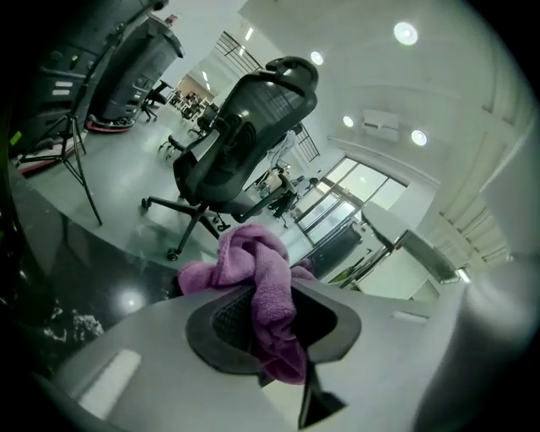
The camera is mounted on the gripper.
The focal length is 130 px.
From the camera's viewpoint, the farther of the cloth at (x=266, y=279) and the office chair at (x=245, y=119) is the office chair.
The surface at (x=382, y=157) is at a depth of 3.45m.
In this image, the depth of the surface at (x=325, y=202) is roughly 5.03m.
In camera coordinates, the surface at (x=235, y=189) has a depth of 0.53m.
